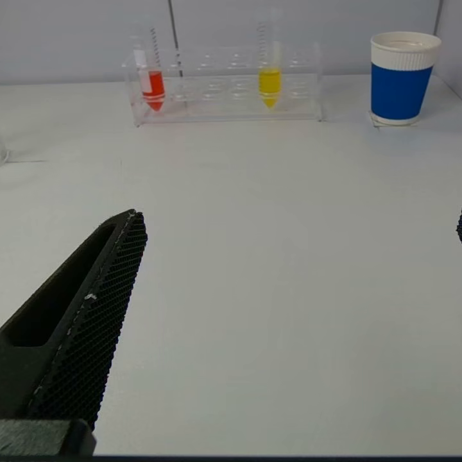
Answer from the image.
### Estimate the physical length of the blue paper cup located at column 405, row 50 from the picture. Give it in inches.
The real-world length of the blue paper cup located at column 405, row 50 comes to approximately 4.3 inches.

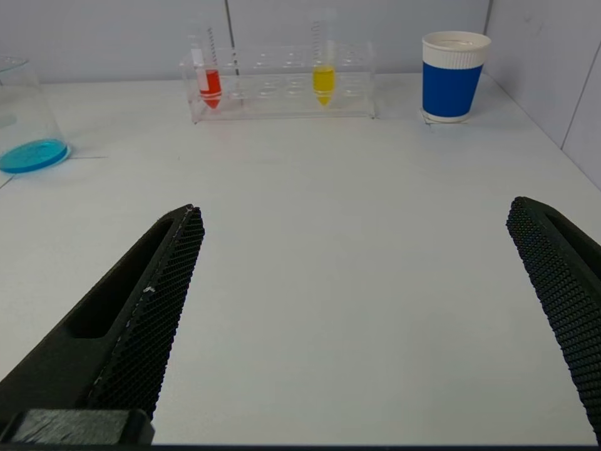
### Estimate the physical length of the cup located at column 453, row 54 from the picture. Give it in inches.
The real-world length of the cup located at column 453, row 54 comes to approximately 4.3 inches.

